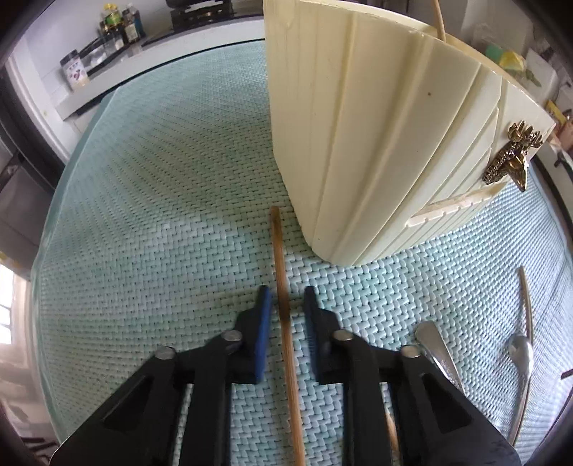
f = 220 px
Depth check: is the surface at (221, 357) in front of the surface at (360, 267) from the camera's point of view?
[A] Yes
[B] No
A
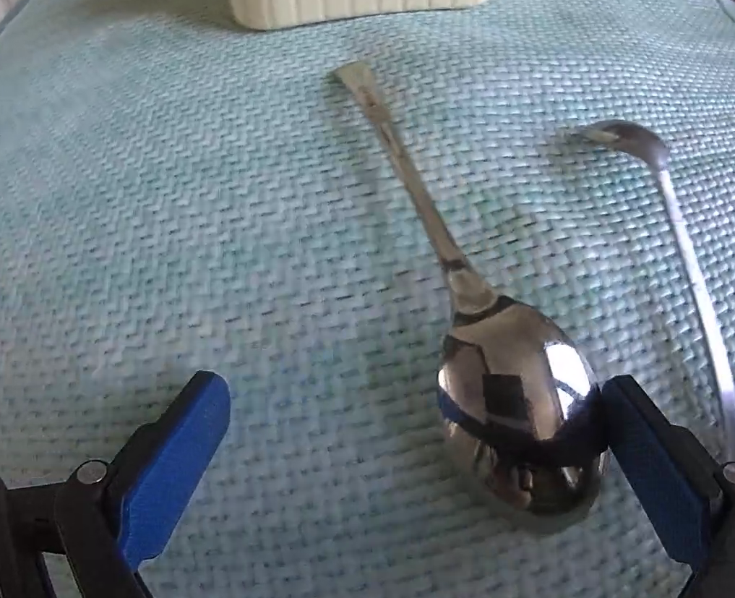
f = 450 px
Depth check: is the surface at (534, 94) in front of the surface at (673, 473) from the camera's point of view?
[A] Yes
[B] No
B
